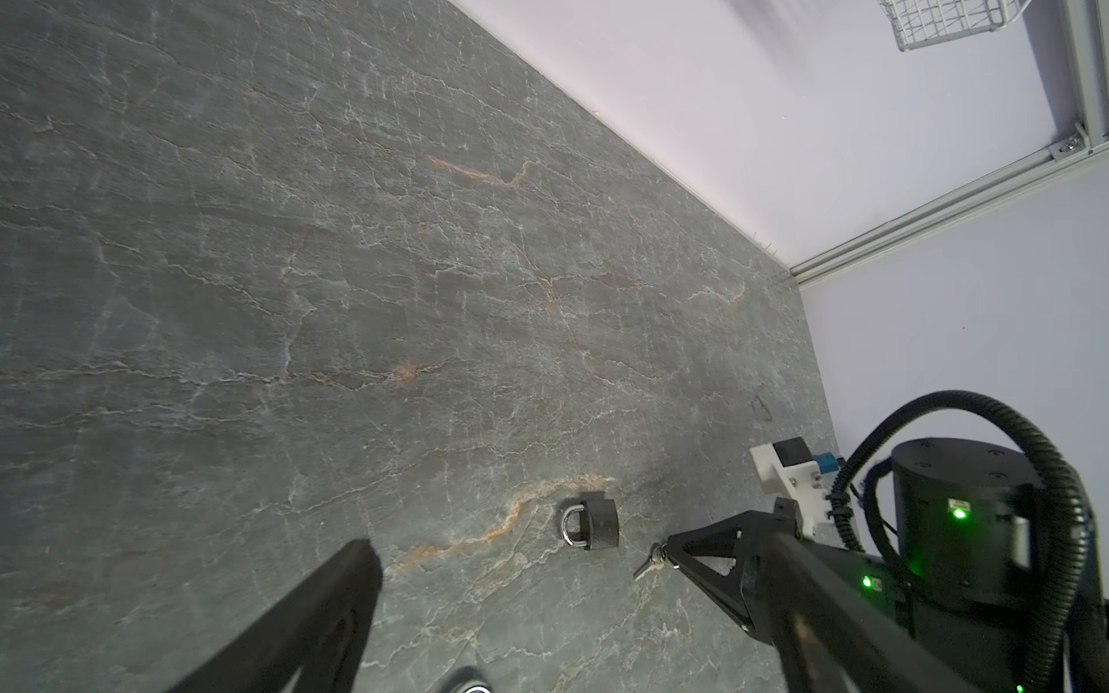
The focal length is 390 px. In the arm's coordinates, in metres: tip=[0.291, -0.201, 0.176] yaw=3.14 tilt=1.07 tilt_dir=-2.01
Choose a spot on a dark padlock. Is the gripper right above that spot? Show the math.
Dark padlock: at (598, 521)
Going straight down, the gripper lands at: (372, 556)
Gap right in the picture ≈ 0.150 m
Gap up in the picture ≈ 0.018 m
Picture right, in the arm's axes = (cos(yaw), sin(yaw)) = (cos(3.14), sin(3.14)) = (-1.000, 0.002)
Picture up, in the arm's axes = (-sin(yaw), cos(yaw)) = (-0.002, -1.000)
Move = gap right · picture right + gap up · picture up = 0.150 · (-1.000, 0.002) + 0.018 · (-0.002, -1.000) = (-0.150, -0.018) m
Goal = tip + move = (0.291, -0.201) + (-0.150, -0.018) = (0.141, -0.219) m
Distance to move = √((-0.150)² + (-0.018)²) = 0.151 m
Lined up (within 0.02 m)? 0.151 ≥ 0.02, so no
